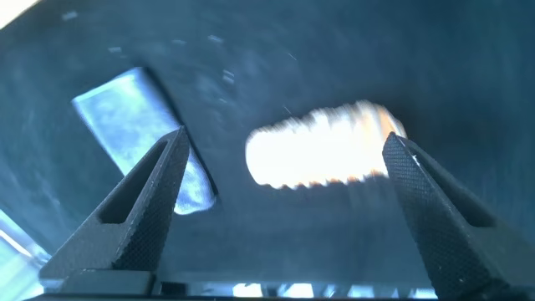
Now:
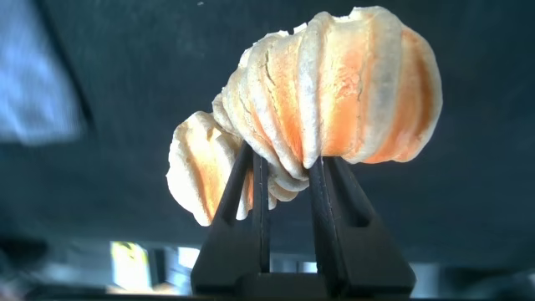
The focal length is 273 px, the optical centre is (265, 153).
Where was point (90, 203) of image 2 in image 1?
[219, 254]
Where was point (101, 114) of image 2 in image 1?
[224, 190]
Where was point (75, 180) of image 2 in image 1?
[208, 238]
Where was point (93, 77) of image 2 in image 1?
[217, 167]
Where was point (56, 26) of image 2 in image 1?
[194, 140]
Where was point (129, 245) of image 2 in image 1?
[249, 286]
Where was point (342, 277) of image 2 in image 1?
on the gripper
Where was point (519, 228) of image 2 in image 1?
out of view
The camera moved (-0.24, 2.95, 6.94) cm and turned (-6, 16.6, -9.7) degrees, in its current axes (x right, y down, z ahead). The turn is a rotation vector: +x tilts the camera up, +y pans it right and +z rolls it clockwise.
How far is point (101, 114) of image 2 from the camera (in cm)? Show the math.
Match in image 1: (224, 190)
Lens distortion: small
Corrected for the turn = (224, 190) rotated by (6, -16.6, 9.7) degrees = (134, 148)
Parallax in y = 148 − 114 = 34 px
Pixels from centre = 148 − 153 = -5 px
Depth = (focal length × move down − pixels from centre × move ahead) / parallax = (273 × 2.95 − (-5) × 6.94) / 34 = (805.35 − (-34.7)) / 34 = 840.05 / 34 = 24.7 cm
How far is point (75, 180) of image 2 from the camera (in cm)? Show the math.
Match in image 1: (208, 238)
Lens distortion: small
Corrected for the turn = (208, 238) rotated by (6, -16.6, 9.7) degrees = (108, 197)
Parallax in x = 108 − 75 = 33 px
Pixels from centre = 108 − 265 = -157 px
Depth = (focal length × move right − pixels from centre × move ahead) / parallax = (273 × (-0.24) − (-157) × 6.94) / 33 = (-65.52 − (-1089.58)) / 33 = 1024.06 / 33 = 31.0 cm
